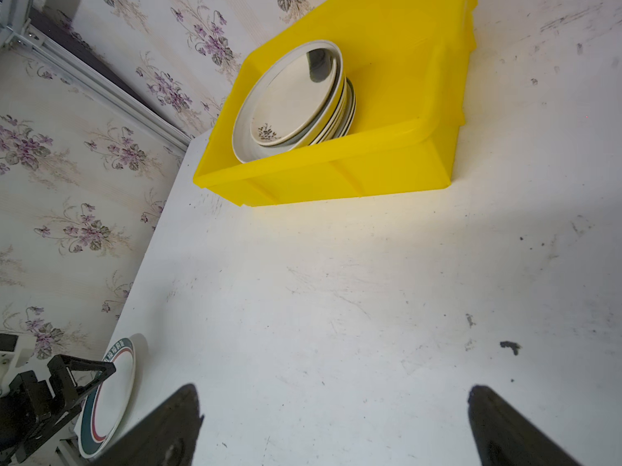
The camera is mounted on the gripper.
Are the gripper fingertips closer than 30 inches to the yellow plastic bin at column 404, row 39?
yes
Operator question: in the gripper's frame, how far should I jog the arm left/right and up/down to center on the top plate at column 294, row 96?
1.9 inches to the left and 3.3 inches up
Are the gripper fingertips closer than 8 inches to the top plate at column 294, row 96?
no
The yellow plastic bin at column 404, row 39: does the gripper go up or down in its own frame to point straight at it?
up
